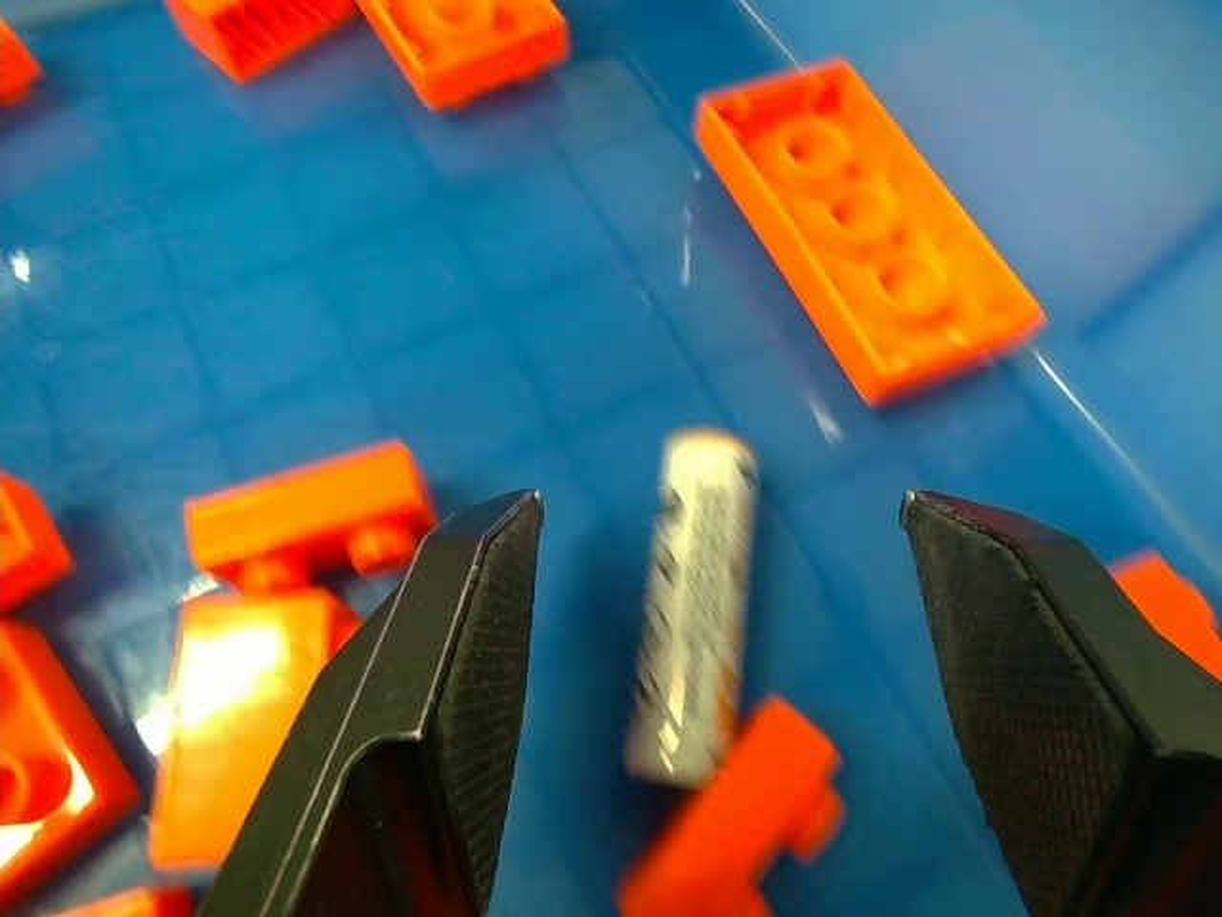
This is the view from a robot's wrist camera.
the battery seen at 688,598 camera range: 10.6 cm
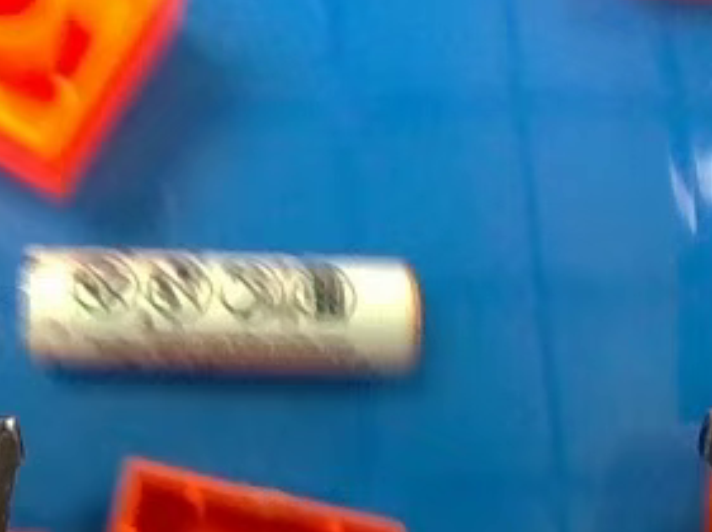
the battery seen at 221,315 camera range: 12.6 cm
